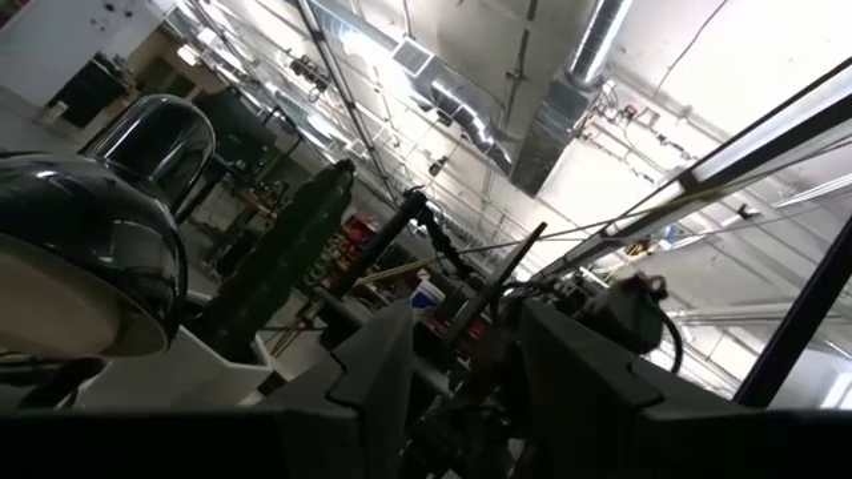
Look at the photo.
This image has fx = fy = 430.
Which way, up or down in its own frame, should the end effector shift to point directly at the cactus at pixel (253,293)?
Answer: down
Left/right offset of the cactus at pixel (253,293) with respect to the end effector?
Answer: left by 7.5 inches
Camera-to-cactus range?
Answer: around 17.2 inches
